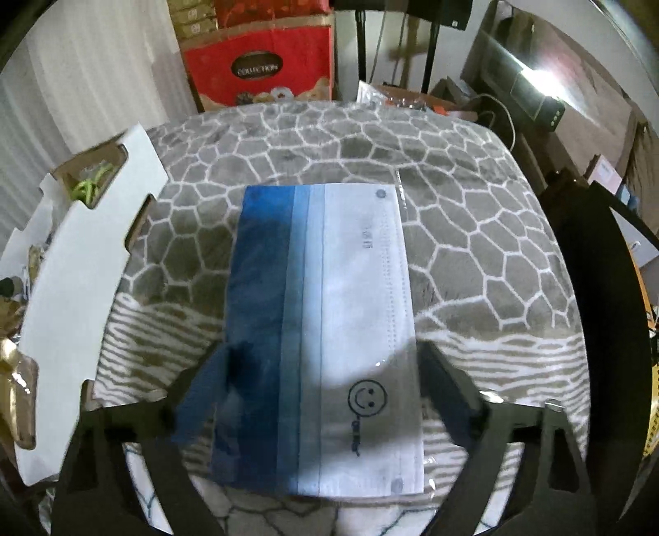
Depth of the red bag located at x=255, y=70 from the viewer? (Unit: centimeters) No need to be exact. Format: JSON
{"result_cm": 41}
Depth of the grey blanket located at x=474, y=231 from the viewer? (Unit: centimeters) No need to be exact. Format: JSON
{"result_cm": 15}
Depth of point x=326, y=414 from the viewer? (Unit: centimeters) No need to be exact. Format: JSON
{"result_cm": 10}
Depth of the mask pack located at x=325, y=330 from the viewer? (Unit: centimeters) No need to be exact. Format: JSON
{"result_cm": 12}
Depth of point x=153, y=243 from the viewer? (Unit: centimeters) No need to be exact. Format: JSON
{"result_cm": 15}
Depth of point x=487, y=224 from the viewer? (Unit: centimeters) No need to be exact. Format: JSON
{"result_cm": 15}
